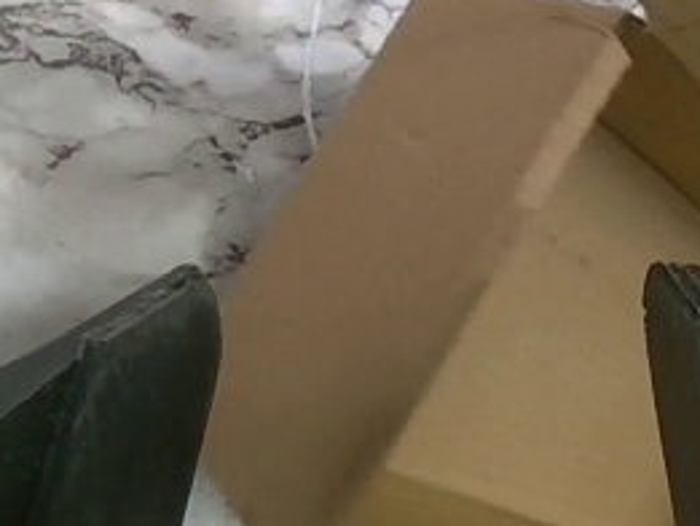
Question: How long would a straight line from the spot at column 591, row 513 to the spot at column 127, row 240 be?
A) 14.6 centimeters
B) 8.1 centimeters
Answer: A)

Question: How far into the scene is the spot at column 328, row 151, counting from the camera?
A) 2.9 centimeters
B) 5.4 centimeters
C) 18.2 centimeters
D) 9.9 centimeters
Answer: C)

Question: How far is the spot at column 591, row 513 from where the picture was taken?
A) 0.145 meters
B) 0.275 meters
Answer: B)

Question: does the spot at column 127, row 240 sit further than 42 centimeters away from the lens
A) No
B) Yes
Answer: A)

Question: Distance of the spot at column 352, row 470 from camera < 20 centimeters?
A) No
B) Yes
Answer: B)

